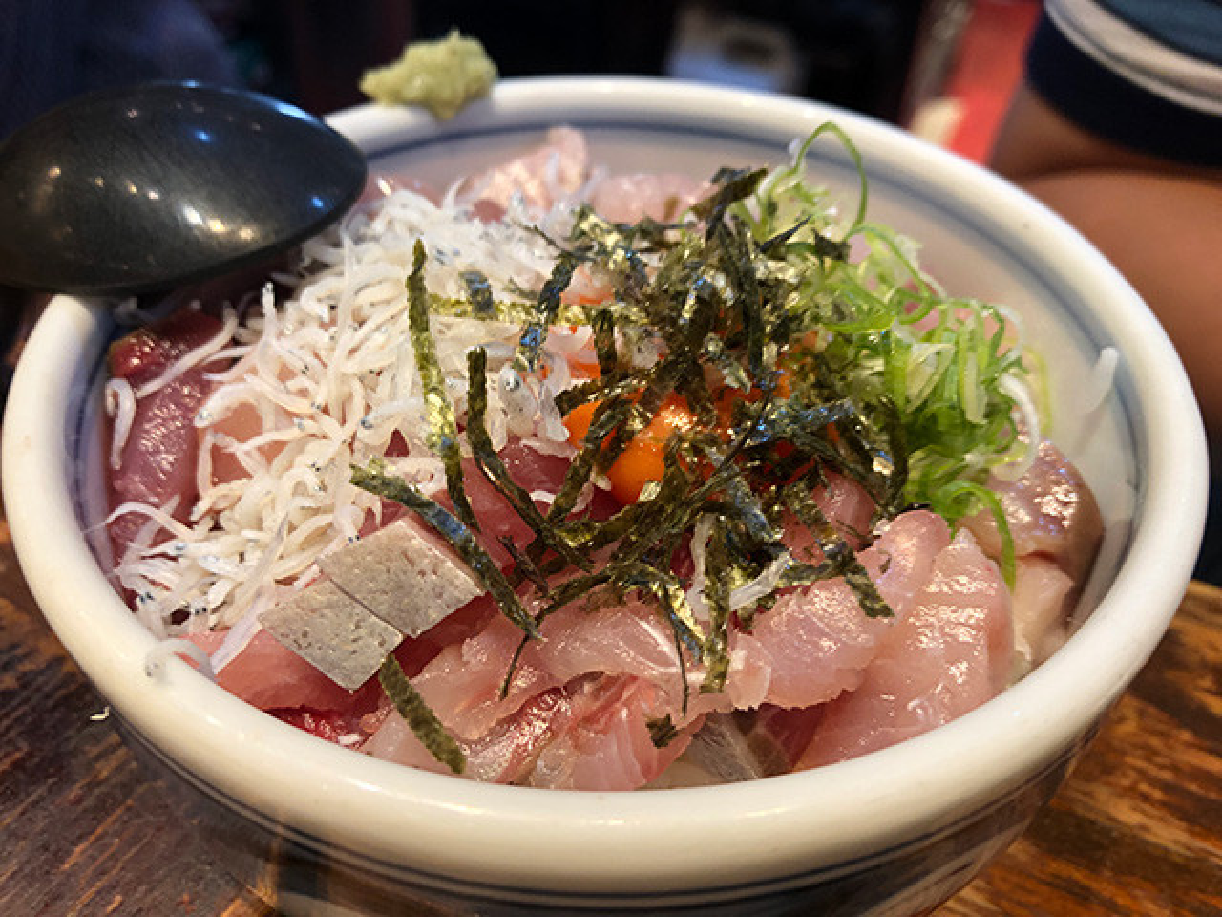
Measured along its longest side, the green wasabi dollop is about 1.0 inches.
